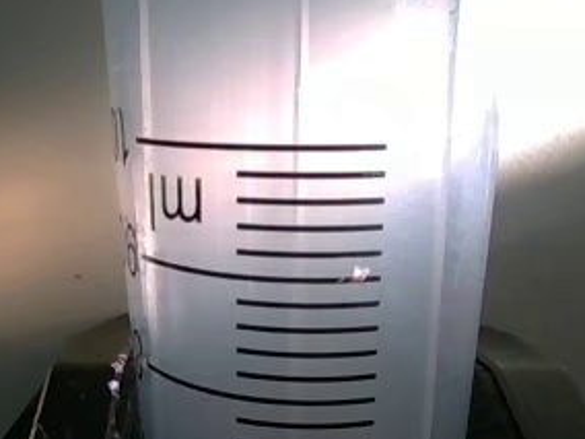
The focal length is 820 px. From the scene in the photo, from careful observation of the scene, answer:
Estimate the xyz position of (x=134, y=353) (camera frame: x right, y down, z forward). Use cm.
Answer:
(-1.5, 1.3, 7.8)

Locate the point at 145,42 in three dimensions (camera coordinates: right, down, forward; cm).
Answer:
(-1.3, -1.5, 7.0)

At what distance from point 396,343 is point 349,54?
24mm

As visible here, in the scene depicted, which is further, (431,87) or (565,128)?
(565,128)

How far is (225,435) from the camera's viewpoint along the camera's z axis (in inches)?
2.76

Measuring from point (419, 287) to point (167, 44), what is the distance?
29mm

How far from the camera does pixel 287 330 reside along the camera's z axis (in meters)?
0.07

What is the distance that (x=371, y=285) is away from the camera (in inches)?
2.70

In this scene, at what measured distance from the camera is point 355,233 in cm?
6.8

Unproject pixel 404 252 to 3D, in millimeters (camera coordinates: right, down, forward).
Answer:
(9, 3, 69)

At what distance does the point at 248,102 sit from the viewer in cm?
6.7

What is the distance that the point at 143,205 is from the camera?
0.07m

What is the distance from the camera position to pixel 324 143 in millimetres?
67

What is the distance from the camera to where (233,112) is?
0.221 feet

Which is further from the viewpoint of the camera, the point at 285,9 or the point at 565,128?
the point at 565,128

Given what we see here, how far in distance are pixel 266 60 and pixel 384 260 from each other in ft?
0.06

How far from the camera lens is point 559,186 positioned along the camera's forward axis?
10.7 cm
